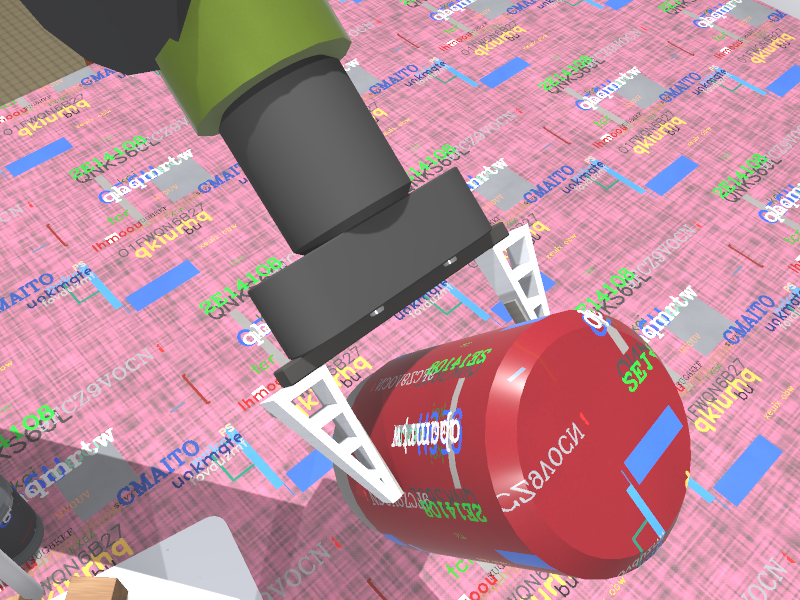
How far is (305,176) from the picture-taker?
0.240m

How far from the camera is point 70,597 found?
510 millimetres

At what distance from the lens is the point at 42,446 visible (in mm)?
608

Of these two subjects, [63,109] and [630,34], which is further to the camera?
[630,34]

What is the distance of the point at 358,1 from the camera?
0.985 meters

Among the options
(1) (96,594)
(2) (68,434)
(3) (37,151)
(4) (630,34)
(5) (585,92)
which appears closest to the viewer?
(1) (96,594)

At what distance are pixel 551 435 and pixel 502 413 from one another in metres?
0.015

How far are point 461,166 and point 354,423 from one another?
1.946ft

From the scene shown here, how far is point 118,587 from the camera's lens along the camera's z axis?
1.713ft

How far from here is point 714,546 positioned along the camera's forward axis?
0.567 m

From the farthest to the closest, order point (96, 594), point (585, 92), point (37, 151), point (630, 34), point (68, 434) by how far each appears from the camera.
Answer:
1. point (630, 34)
2. point (585, 92)
3. point (37, 151)
4. point (68, 434)
5. point (96, 594)

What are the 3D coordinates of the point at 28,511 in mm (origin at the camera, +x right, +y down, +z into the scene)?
(-259, 147, 545)

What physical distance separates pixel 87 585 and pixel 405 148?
508 millimetres

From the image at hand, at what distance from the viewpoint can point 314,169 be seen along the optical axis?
0.239 meters

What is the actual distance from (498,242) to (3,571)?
39.8 centimetres

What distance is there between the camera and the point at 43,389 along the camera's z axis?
0.639 meters

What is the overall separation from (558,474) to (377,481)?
61mm

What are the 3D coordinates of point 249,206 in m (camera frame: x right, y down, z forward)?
(-0.148, -0.092, 0.767)

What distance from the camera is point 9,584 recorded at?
0.506 metres

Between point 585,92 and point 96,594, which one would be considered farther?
point 585,92

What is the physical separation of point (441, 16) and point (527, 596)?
2.297 feet

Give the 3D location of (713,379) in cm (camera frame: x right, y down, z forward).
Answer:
(26.2, 6.6, 65.3)

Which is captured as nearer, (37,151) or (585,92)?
(37,151)
